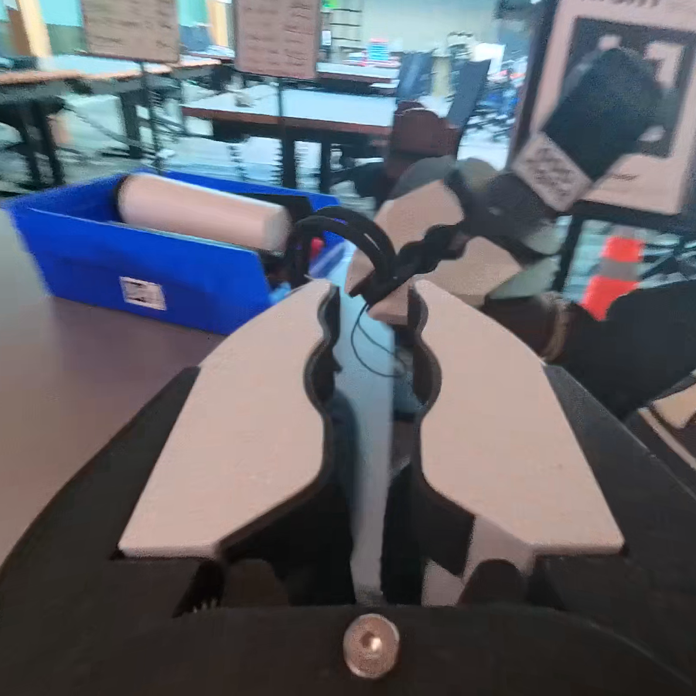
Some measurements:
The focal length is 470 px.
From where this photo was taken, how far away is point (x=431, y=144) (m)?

1.960

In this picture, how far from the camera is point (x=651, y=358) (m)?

0.354

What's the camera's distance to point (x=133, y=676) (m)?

0.051

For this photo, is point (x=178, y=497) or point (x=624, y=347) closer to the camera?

point (x=178, y=497)

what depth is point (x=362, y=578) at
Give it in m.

0.277

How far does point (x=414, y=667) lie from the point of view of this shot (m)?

0.050

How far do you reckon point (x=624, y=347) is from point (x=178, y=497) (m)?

0.401

